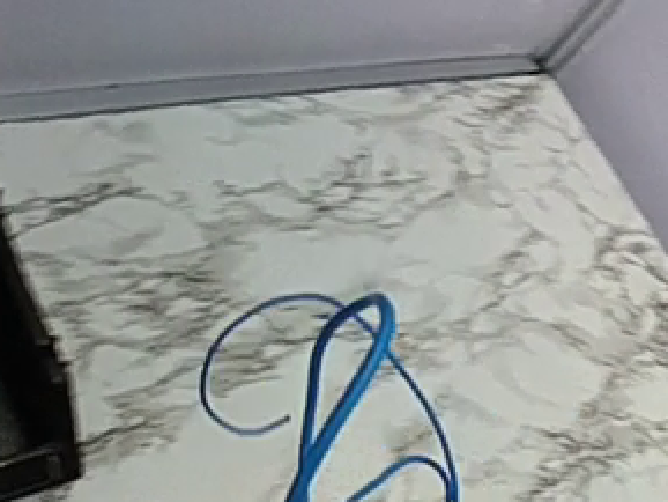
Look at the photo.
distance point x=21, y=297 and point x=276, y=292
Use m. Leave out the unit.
0.207
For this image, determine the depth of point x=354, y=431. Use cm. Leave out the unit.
51.0
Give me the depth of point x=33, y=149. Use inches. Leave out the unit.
19.7
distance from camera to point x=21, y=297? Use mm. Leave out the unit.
366
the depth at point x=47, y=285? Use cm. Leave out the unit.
46.0
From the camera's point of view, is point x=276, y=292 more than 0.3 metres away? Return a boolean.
True
